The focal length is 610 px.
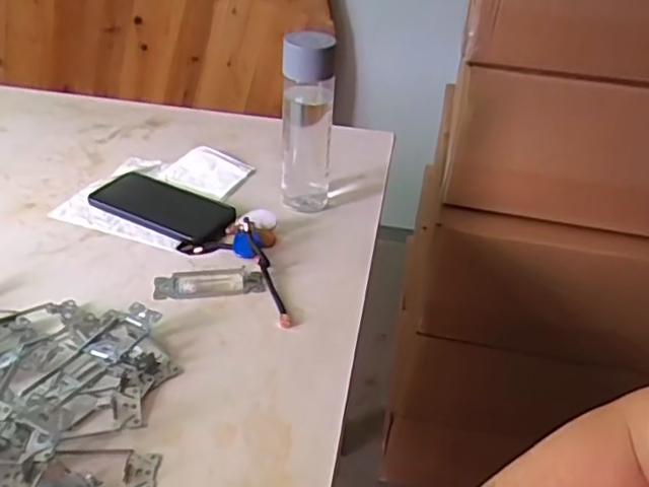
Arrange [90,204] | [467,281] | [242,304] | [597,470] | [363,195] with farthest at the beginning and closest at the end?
[467,281] > [363,195] > [90,204] > [242,304] > [597,470]

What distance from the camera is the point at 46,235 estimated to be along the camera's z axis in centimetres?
65.8

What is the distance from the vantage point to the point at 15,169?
29.91 inches

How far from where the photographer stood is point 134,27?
1422mm

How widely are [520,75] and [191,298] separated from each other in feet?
1.569

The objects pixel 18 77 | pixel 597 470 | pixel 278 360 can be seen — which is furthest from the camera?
pixel 18 77

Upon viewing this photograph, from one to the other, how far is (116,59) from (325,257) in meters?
1.062

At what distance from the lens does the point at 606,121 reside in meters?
0.762

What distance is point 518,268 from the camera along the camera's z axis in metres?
0.913

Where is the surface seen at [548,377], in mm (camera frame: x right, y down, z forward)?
(376, 226, 1030)

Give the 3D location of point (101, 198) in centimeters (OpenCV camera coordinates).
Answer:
(-25.6, -5.2, 70.5)

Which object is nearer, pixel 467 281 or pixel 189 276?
pixel 189 276

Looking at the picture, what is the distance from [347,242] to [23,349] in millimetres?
352

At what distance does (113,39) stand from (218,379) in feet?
3.864

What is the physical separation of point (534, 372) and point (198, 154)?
65.7 cm

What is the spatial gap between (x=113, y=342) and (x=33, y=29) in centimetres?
116.1

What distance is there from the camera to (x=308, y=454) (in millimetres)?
459

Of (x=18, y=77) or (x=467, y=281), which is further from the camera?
(x=18, y=77)

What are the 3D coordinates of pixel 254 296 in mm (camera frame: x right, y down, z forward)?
(-70, 53, 605)

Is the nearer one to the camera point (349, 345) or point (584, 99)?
point (349, 345)

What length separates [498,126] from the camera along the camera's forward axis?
817 millimetres

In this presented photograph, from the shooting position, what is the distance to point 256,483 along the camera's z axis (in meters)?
0.435

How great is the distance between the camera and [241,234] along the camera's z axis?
0.651m
